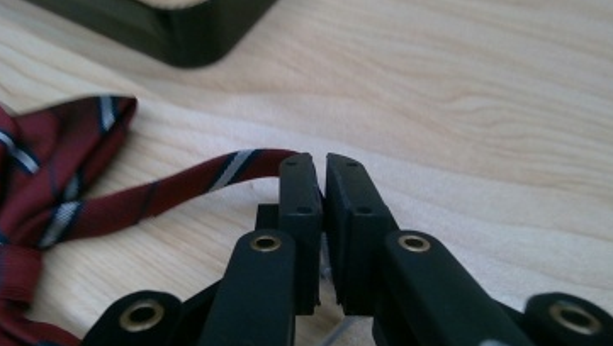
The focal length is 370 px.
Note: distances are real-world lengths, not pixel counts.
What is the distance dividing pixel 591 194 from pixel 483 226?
42 millimetres

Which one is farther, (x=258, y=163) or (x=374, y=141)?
(x=374, y=141)

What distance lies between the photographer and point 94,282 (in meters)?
0.11

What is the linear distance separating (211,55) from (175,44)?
15 millimetres

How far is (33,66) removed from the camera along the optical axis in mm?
152

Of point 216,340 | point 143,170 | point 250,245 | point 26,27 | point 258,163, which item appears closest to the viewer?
point 216,340

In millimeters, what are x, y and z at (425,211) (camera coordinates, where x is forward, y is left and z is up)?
(126, -40, -13)

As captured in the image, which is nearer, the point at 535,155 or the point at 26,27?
the point at 535,155

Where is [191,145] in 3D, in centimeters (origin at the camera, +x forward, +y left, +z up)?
(13.5, 4.3, 1.0)

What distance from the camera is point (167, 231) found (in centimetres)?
11.9

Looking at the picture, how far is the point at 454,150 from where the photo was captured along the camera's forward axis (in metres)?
0.14

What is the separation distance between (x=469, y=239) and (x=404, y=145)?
0.04 meters

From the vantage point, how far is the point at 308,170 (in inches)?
3.75

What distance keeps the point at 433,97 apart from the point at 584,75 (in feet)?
0.22

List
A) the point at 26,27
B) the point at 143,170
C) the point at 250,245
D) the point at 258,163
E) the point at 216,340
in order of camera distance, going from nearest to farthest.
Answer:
the point at 216,340 < the point at 250,245 < the point at 258,163 < the point at 143,170 < the point at 26,27

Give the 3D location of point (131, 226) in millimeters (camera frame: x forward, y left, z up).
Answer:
(119, 58, -18)

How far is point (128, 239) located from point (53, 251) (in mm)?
24

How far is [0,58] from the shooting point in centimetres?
15.4

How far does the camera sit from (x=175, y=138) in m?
0.14

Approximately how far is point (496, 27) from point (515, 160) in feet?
0.23

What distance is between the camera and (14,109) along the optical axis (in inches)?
5.55

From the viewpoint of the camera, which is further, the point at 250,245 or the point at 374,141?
the point at 374,141

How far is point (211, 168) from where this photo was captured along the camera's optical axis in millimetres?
117
